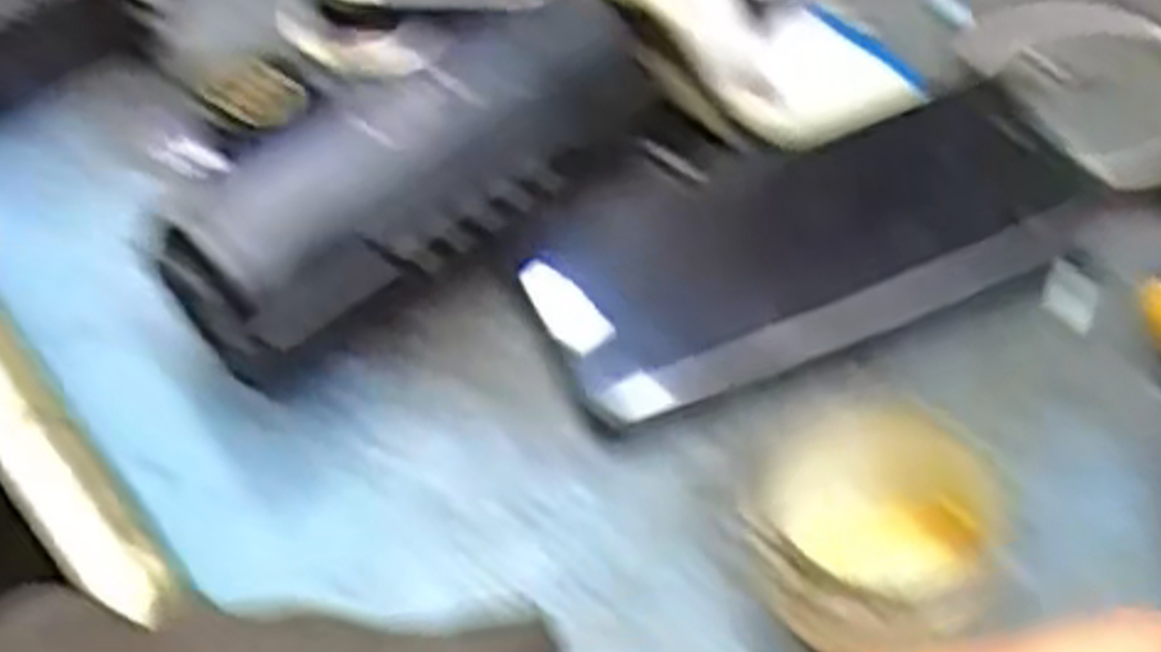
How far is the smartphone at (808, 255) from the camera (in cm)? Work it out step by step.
Opposite edges: (546, 334), (1066, 155)
Actual size across the view ~ 16.1 cm
Size in pixels = sqrt((1066 - 546)**2 + (334 - 155)**2) = 550 px
Focal length ~ 1530 px
Distance from the camera = focal length * actual size / size in pixels = 1530 * 16.1 / 550 = 44.8 cm
